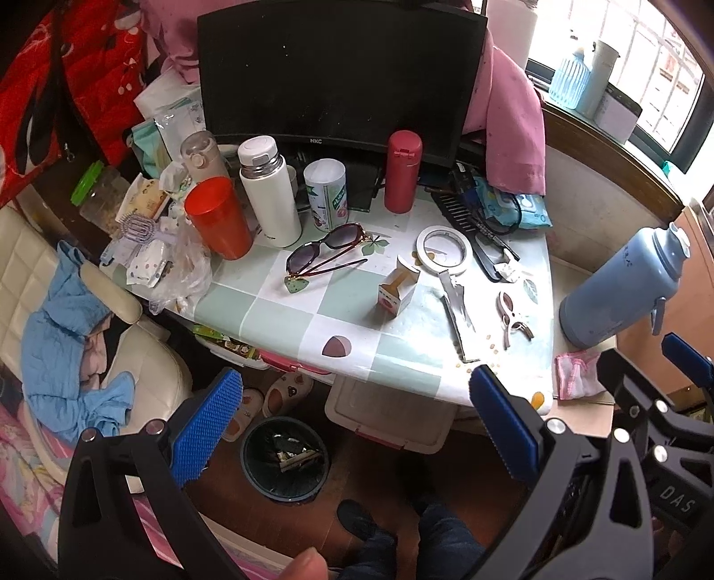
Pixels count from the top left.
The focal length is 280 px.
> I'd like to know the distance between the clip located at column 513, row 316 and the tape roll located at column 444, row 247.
About 175 mm
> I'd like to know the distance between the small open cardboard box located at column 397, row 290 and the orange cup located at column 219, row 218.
About 283 mm
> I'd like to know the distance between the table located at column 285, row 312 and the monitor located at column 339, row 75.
About 405 mm
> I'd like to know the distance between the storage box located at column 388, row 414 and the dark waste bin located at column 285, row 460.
About 566 mm
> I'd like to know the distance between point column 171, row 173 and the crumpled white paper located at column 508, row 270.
About 648 mm
